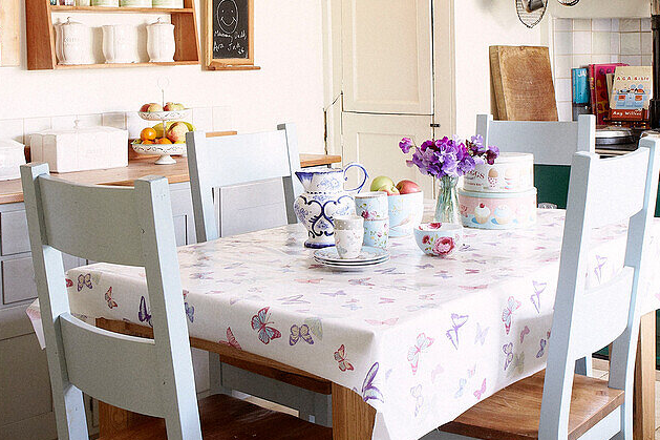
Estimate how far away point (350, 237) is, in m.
2.123
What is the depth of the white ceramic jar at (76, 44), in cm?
372.5
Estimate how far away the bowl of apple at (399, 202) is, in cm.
242.6
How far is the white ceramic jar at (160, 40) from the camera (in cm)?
401.6
